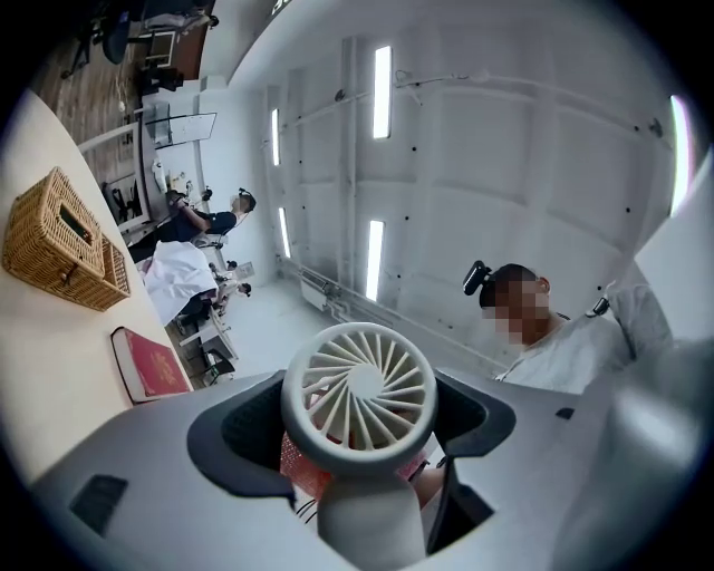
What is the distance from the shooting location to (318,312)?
429.3cm

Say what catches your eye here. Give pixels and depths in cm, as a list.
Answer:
- handheld fan (357, 390): 6.7 cm

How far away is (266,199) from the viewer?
4.186 metres

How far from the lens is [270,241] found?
15.762 ft

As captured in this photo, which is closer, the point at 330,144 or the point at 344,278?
the point at 330,144

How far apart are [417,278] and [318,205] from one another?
2702 mm

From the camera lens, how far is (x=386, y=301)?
3703 millimetres

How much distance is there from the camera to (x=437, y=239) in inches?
98.09

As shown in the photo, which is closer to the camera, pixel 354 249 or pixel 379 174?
pixel 379 174

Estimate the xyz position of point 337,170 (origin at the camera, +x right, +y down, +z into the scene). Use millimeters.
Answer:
(-326, -2147, 2656)

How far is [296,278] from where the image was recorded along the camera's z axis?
509.0cm

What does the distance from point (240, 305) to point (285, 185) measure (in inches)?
136.65

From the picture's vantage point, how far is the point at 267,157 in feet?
11.624

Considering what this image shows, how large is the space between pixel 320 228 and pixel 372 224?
6.765ft

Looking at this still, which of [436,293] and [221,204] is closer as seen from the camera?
[436,293]

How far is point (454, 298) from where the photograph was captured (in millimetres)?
2694

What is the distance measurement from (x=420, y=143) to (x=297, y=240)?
11.804 ft

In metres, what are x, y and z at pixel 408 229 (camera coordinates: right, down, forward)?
(0.910, -1.030, 2.724)
